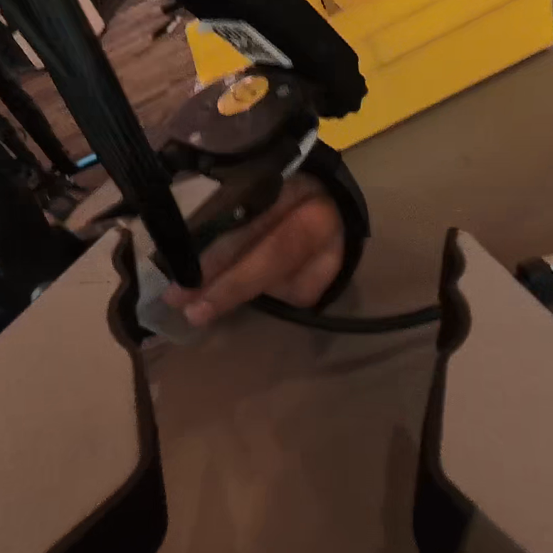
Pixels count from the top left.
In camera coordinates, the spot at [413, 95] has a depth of 17.4 in.
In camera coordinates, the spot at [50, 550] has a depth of 2.5 in.
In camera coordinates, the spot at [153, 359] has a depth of 15.1 in.
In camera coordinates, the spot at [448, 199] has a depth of 14.4 in.
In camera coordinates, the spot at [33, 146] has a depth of 135.0 in.
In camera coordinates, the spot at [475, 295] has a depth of 4.2 in.
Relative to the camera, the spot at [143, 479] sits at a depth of 2.8 in.
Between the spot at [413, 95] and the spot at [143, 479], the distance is 16.7 in.
